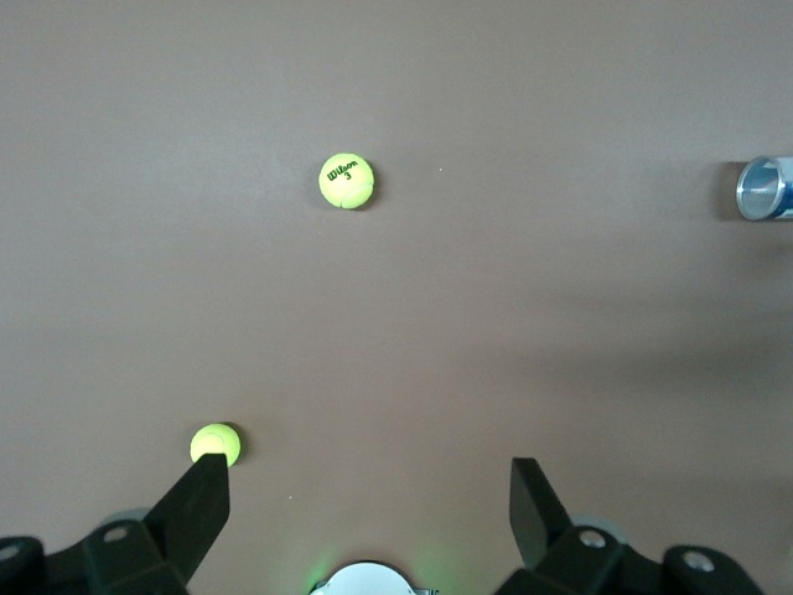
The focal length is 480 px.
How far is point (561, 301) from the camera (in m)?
0.662
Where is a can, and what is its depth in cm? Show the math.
Pixel: (763, 195)
Edge pixels: (764, 156), (764, 218)
Span in the image = 218 - 156 = 62 px
True span ~ 7.7 cm
Distance from the camera = focal length * true span / span in the image = 480 * 7.7 / 62 = 59.6 cm
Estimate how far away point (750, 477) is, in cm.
69.2
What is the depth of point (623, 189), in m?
0.633
